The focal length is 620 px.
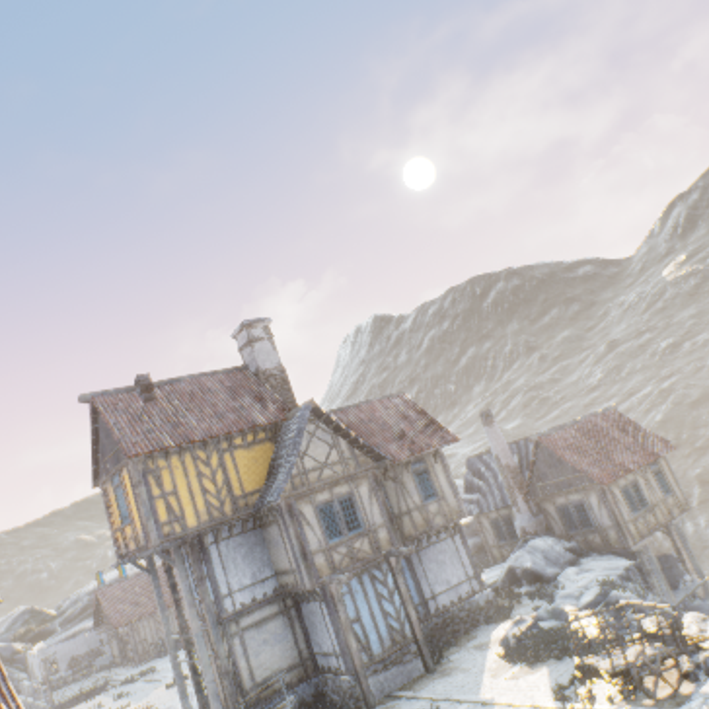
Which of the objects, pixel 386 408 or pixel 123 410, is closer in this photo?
pixel 123 410

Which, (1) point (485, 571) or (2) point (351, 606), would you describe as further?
(1) point (485, 571)

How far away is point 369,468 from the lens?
24045mm

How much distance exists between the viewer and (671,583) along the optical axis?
32894 mm

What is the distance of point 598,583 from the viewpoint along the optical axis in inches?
980

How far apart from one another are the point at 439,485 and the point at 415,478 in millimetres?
1175

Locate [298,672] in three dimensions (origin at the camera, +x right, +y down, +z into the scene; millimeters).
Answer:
(-2071, 11169, 22338)

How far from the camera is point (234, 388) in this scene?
25.8 meters

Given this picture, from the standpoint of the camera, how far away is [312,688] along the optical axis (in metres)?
22.2

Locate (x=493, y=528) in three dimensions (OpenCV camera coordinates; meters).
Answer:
(7.71, 9.98, 36.89)

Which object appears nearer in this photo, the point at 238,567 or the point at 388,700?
the point at 388,700

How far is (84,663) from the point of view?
49028 mm

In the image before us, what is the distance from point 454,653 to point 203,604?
923cm

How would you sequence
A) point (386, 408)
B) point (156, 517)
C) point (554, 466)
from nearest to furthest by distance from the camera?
1. point (156, 517)
2. point (386, 408)
3. point (554, 466)

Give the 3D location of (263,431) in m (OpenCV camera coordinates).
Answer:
(-3.66, 3.06, 24.33)

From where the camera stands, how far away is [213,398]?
973 inches

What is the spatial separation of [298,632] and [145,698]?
16.5 metres

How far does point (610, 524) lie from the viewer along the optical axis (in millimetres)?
30845

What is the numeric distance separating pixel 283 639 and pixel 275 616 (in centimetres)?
81

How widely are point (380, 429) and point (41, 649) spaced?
38.2 m

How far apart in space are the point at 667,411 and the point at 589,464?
42773mm

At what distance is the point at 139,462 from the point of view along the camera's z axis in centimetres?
2085

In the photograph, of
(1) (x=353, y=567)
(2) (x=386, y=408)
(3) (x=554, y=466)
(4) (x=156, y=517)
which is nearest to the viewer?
(4) (x=156, y=517)
